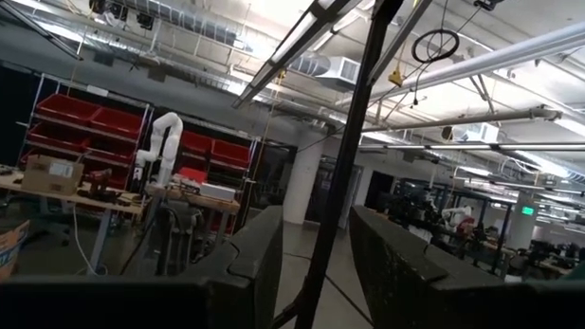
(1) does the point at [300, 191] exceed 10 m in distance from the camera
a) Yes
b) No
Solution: b)
